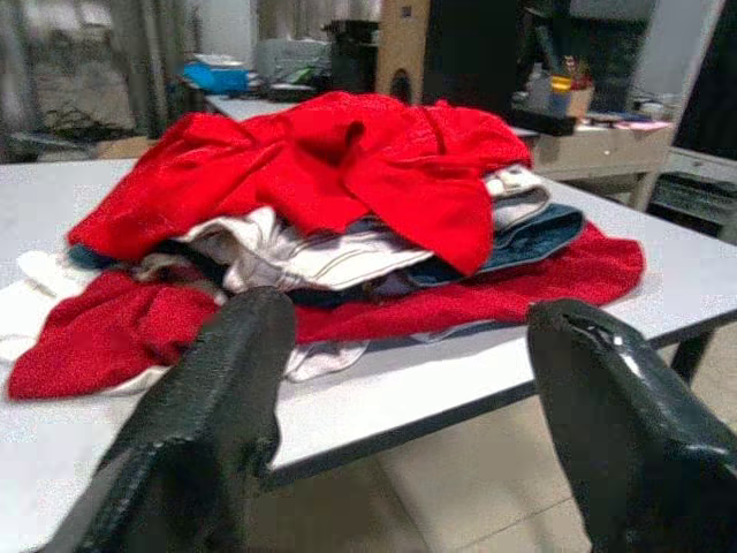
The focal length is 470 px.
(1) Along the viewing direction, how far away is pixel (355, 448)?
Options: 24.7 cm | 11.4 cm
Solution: 24.7 cm
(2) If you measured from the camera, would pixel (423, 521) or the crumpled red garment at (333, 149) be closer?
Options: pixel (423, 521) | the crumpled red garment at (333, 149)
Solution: the crumpled red garment at (333, 149)
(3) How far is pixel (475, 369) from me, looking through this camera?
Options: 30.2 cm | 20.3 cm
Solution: 30.2 cm
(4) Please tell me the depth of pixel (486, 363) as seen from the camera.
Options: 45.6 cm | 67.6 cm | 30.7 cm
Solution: 30.7 cm
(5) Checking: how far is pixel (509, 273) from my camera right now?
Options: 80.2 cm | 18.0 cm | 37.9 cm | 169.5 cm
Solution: 37.9 cm
